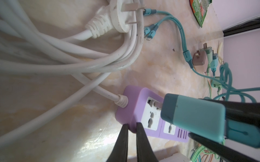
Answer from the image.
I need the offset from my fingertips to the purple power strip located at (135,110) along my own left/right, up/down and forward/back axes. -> Move 0.5cm right, 1.4cm up and 1.0cm forward.
